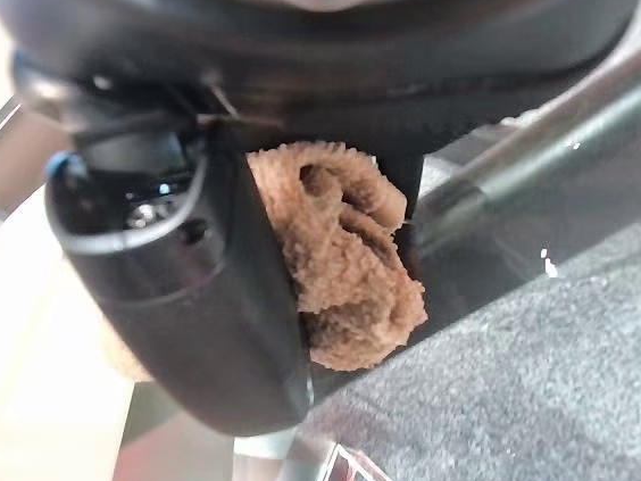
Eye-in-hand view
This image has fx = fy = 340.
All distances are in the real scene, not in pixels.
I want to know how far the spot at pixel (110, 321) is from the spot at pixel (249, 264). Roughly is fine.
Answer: 3 cm
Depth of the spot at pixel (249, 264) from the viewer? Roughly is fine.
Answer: 6 cm
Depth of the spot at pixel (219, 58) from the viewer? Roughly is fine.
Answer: 5 cm
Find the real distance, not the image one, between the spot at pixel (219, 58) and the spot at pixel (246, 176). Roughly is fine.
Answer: 2 cm
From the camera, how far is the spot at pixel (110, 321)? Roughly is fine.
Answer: 6 cm
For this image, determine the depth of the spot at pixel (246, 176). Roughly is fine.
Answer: 7 cm
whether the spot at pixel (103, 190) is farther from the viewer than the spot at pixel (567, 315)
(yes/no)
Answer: No
